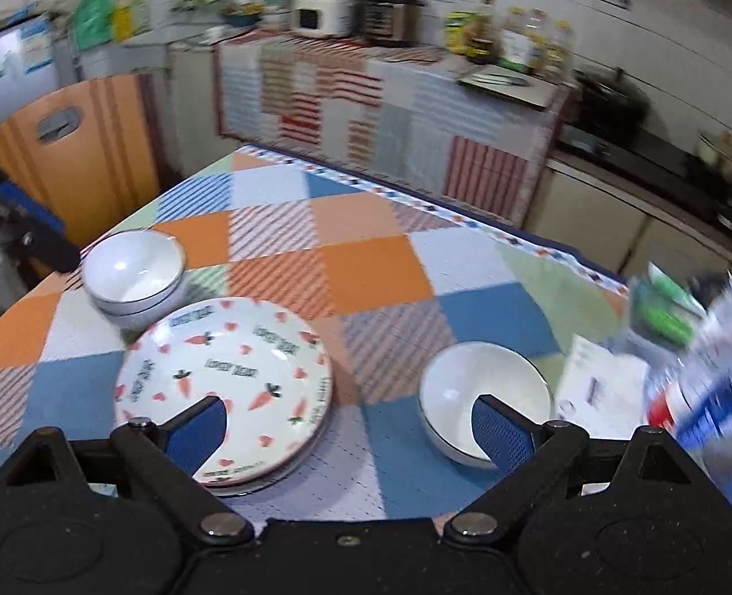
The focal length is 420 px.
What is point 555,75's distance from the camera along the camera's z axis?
1.29 m

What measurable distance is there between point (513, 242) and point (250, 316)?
38.7 centimetres

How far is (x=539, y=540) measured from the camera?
0.167 ft

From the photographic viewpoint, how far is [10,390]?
0.36 meters

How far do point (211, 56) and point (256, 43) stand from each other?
254 millimetres

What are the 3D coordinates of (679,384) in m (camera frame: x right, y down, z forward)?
(0.273, 0.072, 0.291)

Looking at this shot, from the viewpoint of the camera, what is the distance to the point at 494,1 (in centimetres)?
123.9

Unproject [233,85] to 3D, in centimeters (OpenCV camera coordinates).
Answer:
(-54.9, -89.7, 158.4)

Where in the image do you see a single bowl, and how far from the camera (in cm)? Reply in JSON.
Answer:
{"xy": [450, 392], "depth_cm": 37.5}

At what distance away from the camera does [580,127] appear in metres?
1.12

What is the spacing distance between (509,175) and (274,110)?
938 mm

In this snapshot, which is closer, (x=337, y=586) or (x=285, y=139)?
(x=337, y=586)

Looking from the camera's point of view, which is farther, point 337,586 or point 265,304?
point 265,304

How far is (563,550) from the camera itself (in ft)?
0.16

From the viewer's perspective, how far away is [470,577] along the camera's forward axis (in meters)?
0.05

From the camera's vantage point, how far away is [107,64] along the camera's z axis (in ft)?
6.24

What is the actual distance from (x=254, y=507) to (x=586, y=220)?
1.25 metres

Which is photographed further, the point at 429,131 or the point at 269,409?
the point at 429,131
